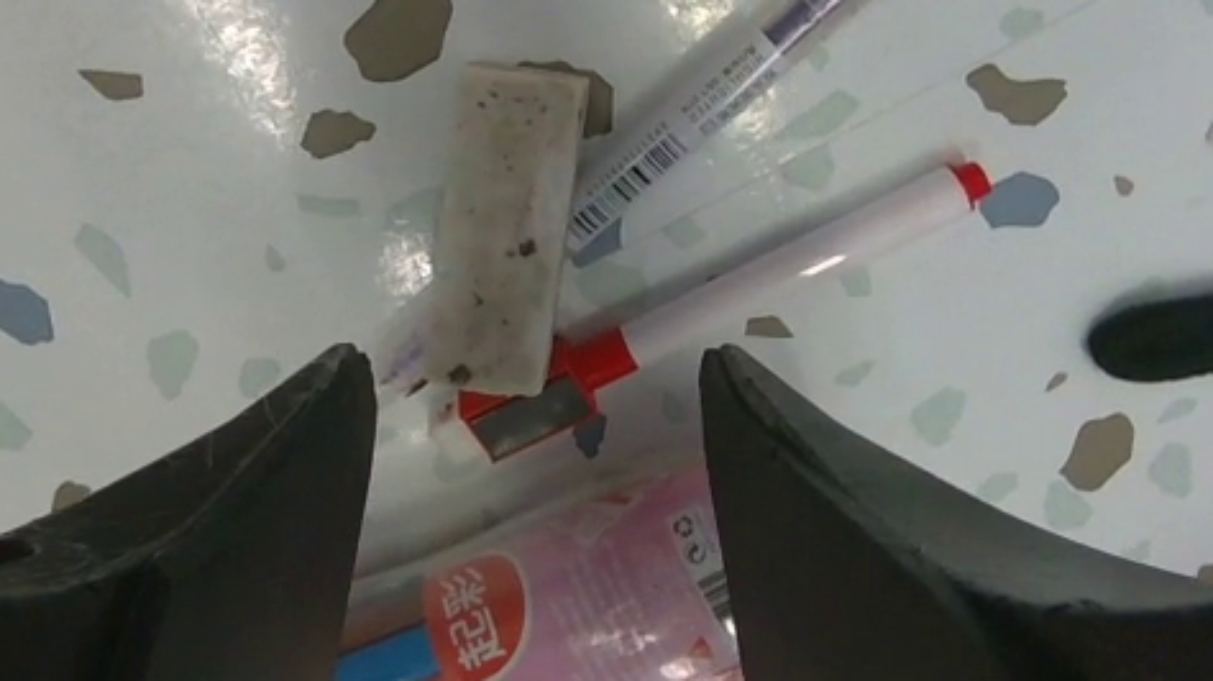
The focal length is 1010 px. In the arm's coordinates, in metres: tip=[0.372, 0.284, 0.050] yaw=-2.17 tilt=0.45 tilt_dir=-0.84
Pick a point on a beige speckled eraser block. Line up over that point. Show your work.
Beige speckled eraser block: at (502, 234)
Going straight down, the gripper lands at: (521, 291)
Error right in the picture ~ -0.003 m
Error up in the picture ~ 0.009 m
Picture right, in the arm's axes = (cos(yaw), sin(yaw)) = (cos(-2.17), sin(-2.17)) = (-0.564, -0.826)
Picture up, in the arm's axes = (-sin(yaw), cos(yaw)) = (0.826, -0.564)
Move = error right * picture right + error up * picture up = -0.003 * (-0.564, -0.826) + 0.009 * (0.826, -0.564) = (0.009, -0.003) m
New position = tip + move = (0.372, 0.284) + (0.009, -0.003) = (0.381, 0.281) m
Distance to move = sqrt(0.009**2 + (-0.003)**2) = 0.009 m
Already lined up (within 0.02 m)? 0.009 < 0.02, so yes
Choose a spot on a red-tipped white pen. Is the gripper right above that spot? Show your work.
Red-tipped white pen: at (945, 195)
Going straight down, the gripper lands at: (521, 291)
Error right in the picture ~ 0.076 m
Error up in the picture ~ 0.009 m
Picture right, in the arm's axes = (cos(yaw), sin(yaw)) = (cos(-2.17), sin(-2.17)) = (-0.564, -0.826)
Picture up, in the arm's axes = (-sin(yaw), cos(yaw)) = (0.826, -0.564)
Move = error right * picture right + error up * picture up = 0.076 * (-0.564, -0.826) + 0.009 * (0.826, -0.564) = (-0.035, -0.068) m
New position = tip + move = (0.372, 0.284) + (-0.035, -0.068) = (0.337, 0.216) m
Distance to move = sqrt((-0.035)**2 + (-0.068)**2) = 0.076 m
Lined up (within 0.02 m)? 0.076 >= 0.02, so no
